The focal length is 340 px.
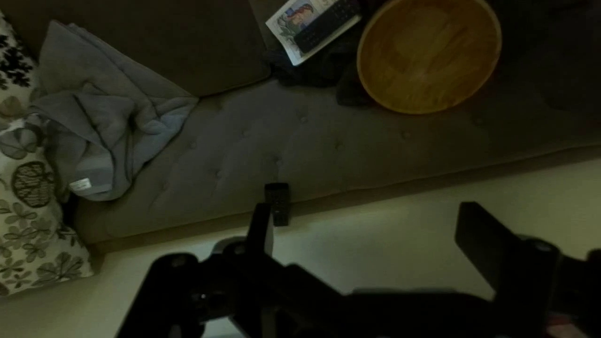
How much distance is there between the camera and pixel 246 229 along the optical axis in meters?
0.936

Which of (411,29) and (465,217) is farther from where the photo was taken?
(411,29)

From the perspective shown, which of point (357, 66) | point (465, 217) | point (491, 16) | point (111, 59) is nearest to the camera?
point (465, 217)

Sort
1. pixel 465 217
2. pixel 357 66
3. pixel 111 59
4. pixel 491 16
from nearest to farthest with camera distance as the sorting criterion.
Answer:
pixel 465 217, pixel 491 16, pixel 357 66, pixel 111 59

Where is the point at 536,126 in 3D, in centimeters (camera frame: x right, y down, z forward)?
(49.4, -9.5, 72.4)

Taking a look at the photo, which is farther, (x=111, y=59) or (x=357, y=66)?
(x=111, y=59)

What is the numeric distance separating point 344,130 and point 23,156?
751mm

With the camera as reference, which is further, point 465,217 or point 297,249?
point 297,249

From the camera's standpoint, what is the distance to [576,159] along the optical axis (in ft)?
2.478

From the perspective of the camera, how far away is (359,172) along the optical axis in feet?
2.637

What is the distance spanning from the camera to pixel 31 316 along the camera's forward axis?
0.993m

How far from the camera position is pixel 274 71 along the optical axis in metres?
0.942

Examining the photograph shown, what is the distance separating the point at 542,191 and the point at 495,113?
0.199 metres

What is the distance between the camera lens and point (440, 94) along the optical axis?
0.789 m

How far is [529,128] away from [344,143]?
392mm

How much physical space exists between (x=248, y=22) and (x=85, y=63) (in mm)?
409

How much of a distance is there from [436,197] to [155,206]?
710 mm

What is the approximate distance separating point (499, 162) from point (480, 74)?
0.190 metres

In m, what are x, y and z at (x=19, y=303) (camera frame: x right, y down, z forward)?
(-0.835, 0.395, 1.023)

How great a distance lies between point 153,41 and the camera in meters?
0.832

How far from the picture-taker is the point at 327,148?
0.840 m

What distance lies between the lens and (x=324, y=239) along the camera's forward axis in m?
0.863

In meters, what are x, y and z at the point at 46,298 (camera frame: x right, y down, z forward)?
(-0.746, 0.374, 1.009)
